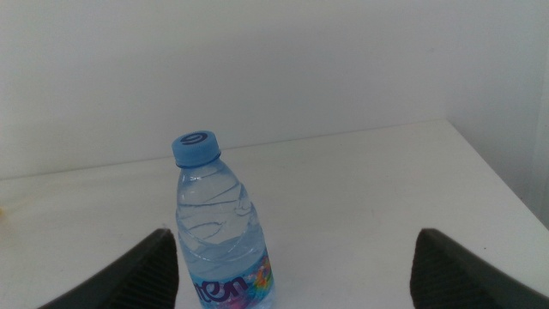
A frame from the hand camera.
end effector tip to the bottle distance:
0.171 metres
